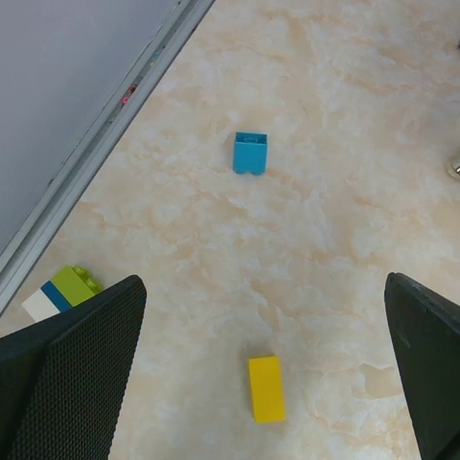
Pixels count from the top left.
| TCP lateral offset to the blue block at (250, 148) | 1.3 cm left |
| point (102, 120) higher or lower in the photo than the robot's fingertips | higher |
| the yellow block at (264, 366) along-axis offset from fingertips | 5.3 cm |
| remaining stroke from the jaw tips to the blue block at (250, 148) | 22.7 cm |
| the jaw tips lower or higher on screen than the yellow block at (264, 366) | higher |
